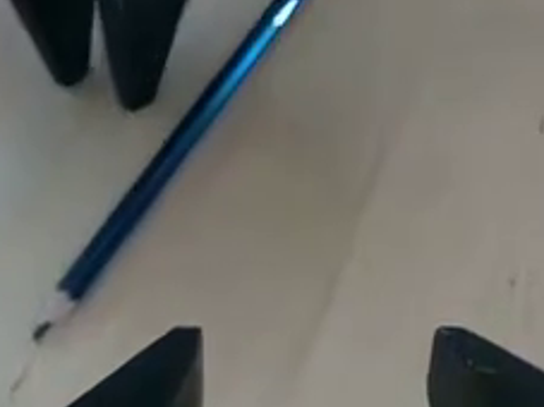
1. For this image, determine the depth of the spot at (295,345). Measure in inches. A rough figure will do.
7
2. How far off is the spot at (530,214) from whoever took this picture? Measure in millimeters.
179
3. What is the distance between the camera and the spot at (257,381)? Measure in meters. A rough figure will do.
0.17
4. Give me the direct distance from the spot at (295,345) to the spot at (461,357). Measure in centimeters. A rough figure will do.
8
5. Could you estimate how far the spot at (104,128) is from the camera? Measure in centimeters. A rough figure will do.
23
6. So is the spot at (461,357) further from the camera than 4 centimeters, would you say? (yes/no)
Yes.
